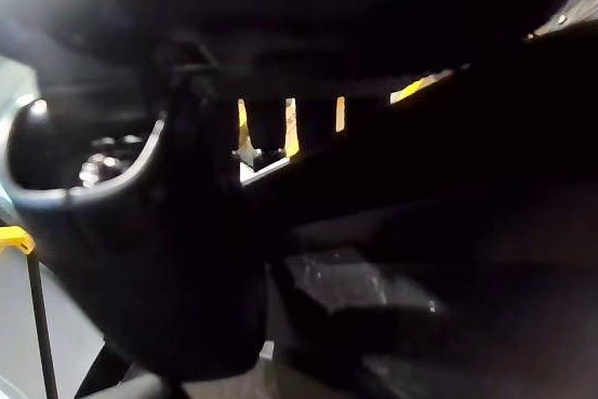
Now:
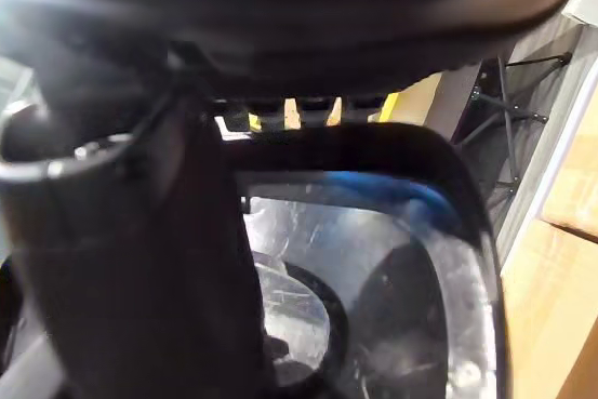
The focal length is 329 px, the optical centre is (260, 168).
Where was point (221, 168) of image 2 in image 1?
moved
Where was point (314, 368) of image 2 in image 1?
out of view
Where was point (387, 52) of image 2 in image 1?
on the gripper
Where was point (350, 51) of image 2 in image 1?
on the gripper
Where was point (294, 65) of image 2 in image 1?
on the gripper
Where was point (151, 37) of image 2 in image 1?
on the gripper
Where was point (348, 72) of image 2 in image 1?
on the gripper
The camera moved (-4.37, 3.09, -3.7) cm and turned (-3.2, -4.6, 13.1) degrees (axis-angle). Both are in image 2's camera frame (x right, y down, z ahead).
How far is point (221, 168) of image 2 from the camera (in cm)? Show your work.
Same point in image 1: it moved, so can't triangulate
Estimated depth: about 7.0 cm
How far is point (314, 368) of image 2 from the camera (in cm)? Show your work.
Same point in image 1: out of view, so can't triangulate
Estimated depth: about 9.7 cm
